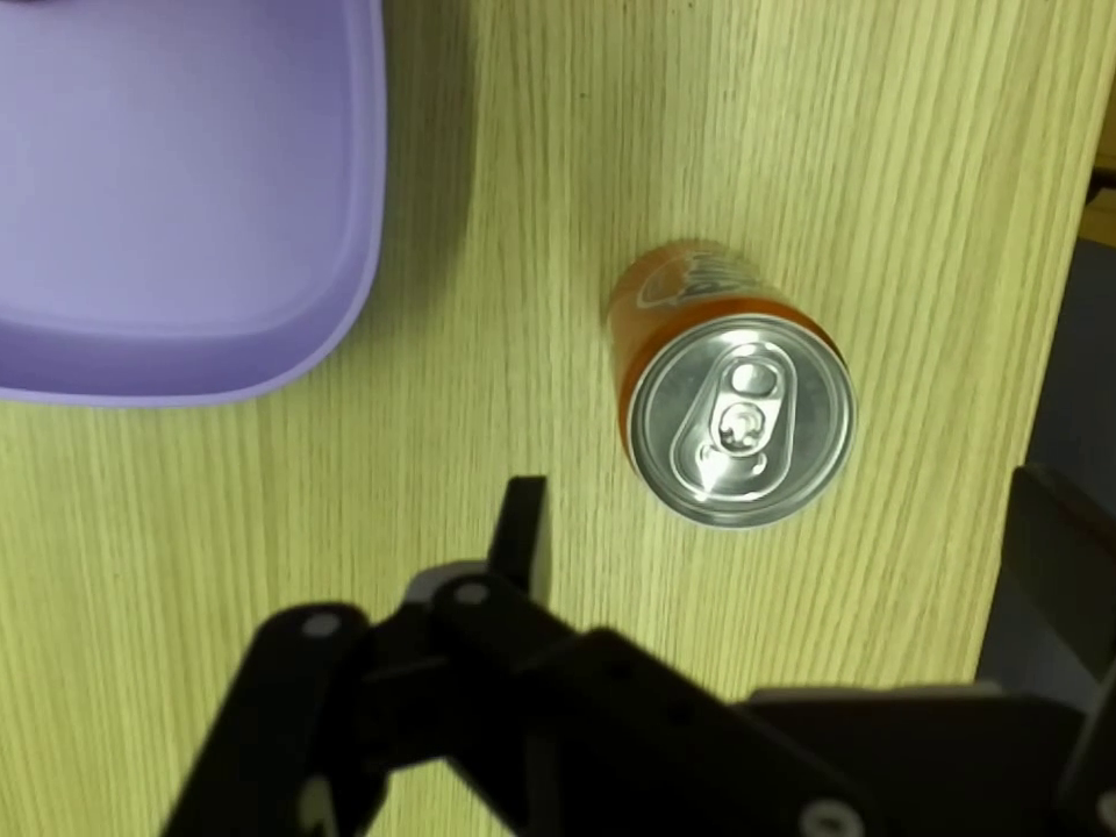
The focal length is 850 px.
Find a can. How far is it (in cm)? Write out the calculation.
Position in the image: (732, 373)
Edge pixels: (641, 476), (789, 304)
Apparent size = √((789 − 641)² + (476 − 304)²) = 227 px
Physical size ≈ 5.1 cm
Depth = focal length × physical size ÷ apparent size = 850 × 5.1 ÷ 227 = 19.1 cm
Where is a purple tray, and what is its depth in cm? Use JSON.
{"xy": [128, 143], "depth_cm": 26.5}
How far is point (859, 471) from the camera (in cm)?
31.6
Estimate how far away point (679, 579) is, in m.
0.328
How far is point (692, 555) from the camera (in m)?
0.324
